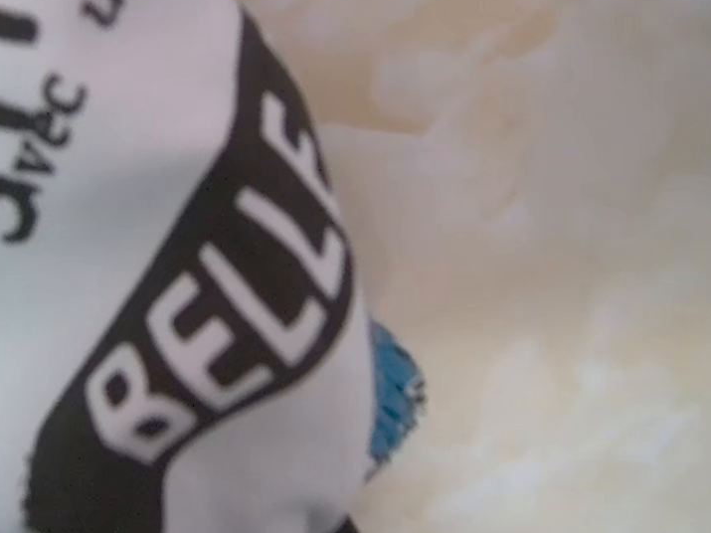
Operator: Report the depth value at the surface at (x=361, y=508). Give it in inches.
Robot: Around 5.4 in.
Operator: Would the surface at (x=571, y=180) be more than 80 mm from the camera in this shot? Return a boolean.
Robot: true
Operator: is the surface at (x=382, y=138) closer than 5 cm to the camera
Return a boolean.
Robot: false
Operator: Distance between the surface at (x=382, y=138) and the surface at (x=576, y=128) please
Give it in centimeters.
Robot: About 3.1 cm apart.
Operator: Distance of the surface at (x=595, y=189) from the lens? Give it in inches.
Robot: Roughly 4.7 in.
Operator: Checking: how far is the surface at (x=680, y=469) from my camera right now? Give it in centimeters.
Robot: 15.2 cm from the camera.
